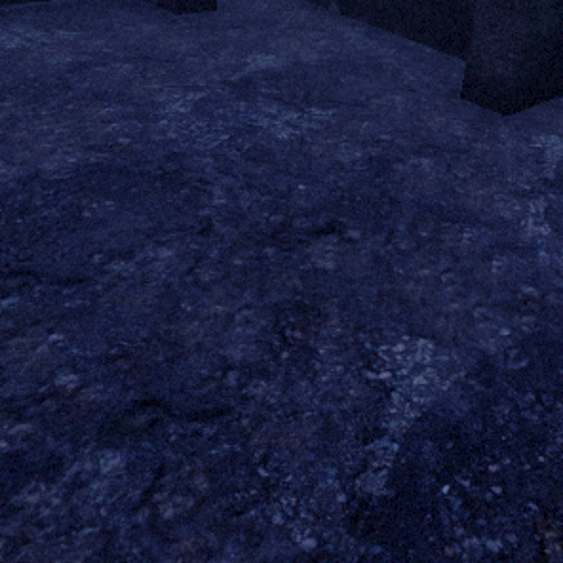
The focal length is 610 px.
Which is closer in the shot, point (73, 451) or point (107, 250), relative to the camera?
point (73, 451)

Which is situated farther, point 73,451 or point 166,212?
point 166,212

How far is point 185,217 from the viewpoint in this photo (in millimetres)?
4202

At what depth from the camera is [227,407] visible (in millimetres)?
2988

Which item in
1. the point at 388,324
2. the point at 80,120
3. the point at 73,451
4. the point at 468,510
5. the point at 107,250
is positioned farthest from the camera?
the point at 80,120

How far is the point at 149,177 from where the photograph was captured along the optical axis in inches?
181

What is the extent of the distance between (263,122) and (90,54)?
237 centimetres

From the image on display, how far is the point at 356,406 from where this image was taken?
2.98 meters

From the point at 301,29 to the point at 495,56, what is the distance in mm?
3097

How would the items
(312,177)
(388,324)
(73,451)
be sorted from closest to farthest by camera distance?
(73,451) → (388,324) → (312,177)

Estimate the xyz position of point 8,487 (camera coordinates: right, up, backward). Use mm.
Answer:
(-998, -752, -2724)

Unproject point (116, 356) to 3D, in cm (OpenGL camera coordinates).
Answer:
(-76, -33, -325)

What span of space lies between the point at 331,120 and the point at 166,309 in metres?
2.79

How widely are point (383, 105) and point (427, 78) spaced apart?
1076 mm

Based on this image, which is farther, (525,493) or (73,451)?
(73,451)

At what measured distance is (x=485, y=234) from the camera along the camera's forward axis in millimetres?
4097

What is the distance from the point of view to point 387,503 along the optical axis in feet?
8.52

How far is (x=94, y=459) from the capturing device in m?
2.81

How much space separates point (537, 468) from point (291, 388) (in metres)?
1.18

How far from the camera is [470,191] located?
180 inches

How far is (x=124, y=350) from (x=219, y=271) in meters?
0.74

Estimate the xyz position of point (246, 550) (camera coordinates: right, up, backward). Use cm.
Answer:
(-10, -96, -248)

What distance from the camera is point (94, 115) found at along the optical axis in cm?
541
